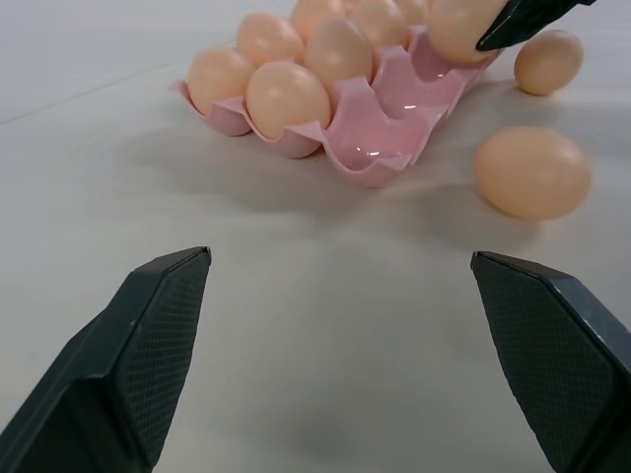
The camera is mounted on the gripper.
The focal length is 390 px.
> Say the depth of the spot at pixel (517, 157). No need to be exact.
~0.16 meters.
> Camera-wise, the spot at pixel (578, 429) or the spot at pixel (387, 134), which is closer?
The spot at pixel (578, 429).
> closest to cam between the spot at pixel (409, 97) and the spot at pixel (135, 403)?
The spot at pixel (135, 403).
